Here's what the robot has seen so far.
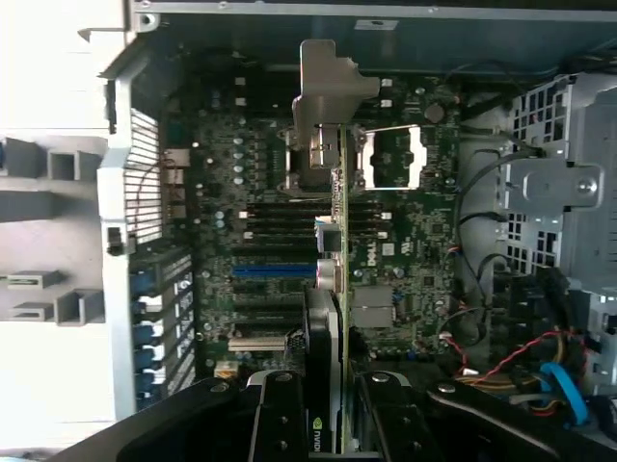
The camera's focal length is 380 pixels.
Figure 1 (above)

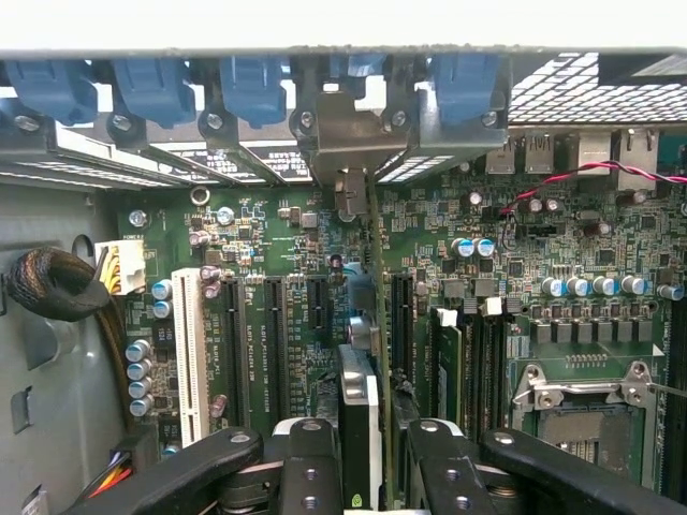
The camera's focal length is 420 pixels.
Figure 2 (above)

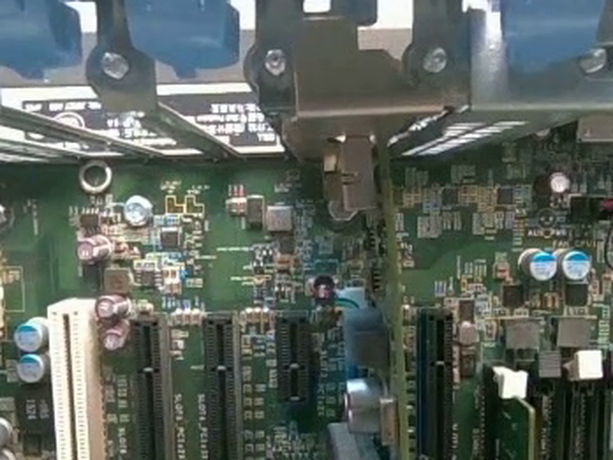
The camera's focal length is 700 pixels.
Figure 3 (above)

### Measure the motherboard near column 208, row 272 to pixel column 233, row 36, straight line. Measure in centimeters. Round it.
12cm

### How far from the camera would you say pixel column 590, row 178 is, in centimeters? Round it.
20cm

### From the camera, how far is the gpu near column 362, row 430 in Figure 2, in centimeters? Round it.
12cm

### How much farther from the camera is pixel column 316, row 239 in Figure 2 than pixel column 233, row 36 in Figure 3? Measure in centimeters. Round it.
12cm

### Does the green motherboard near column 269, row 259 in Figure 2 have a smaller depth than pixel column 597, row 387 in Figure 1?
Yep

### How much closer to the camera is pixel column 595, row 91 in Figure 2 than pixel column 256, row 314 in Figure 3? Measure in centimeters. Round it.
8cm

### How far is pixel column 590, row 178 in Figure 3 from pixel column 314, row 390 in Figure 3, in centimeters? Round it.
10cm

